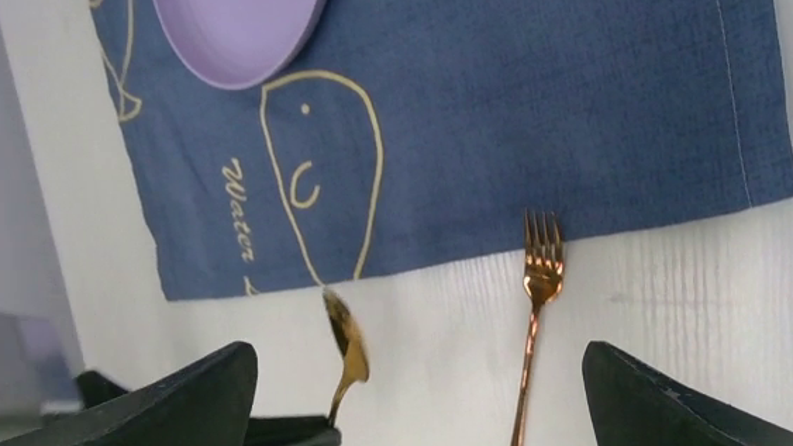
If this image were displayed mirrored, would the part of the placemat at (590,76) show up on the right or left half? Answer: left
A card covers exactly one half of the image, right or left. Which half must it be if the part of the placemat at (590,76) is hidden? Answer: right
